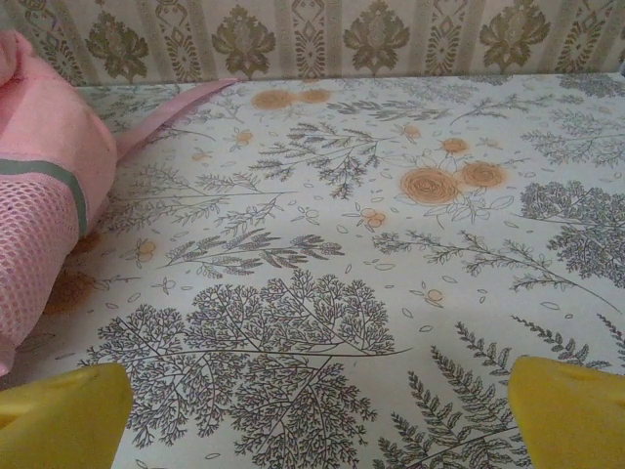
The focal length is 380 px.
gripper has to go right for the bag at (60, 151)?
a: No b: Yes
a
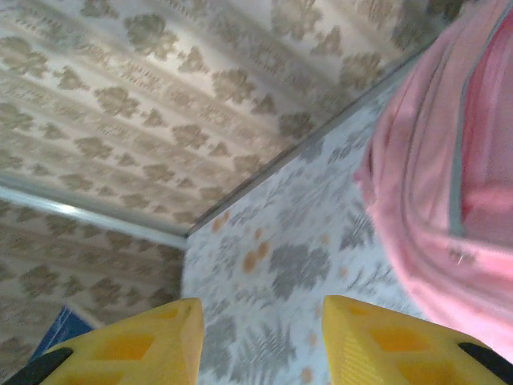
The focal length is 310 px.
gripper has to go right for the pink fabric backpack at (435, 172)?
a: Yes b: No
a
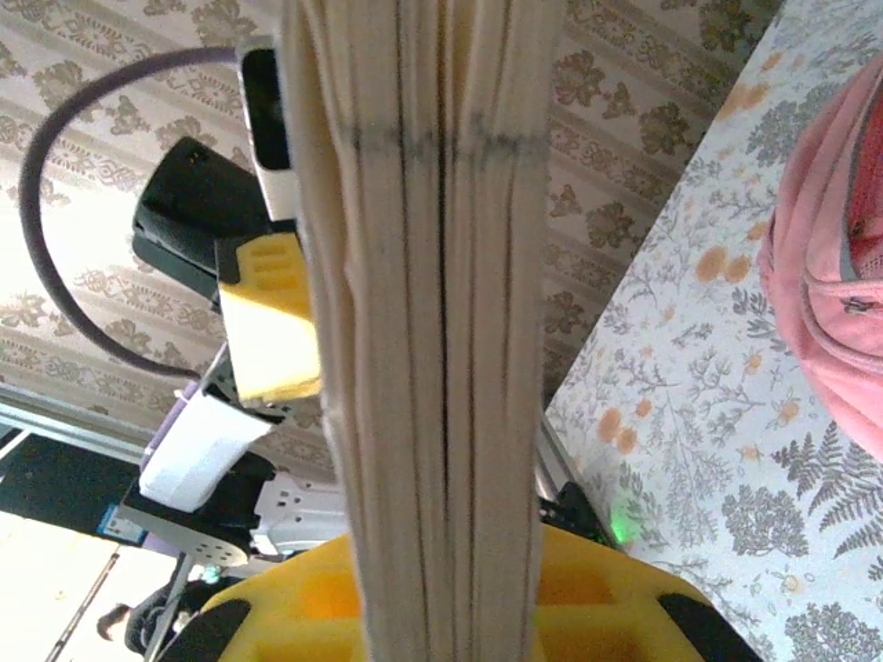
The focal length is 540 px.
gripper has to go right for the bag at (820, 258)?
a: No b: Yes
b
